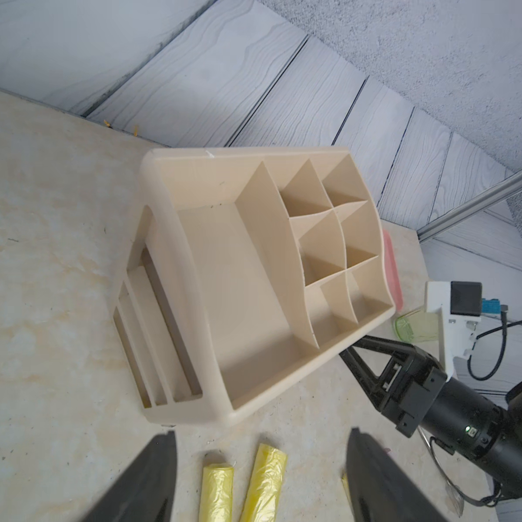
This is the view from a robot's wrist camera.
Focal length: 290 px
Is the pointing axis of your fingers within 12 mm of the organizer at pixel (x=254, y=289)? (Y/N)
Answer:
N
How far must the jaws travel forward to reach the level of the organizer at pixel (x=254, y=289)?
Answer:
About 146 mm
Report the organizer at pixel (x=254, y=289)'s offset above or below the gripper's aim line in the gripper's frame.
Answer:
Down by 29 mm
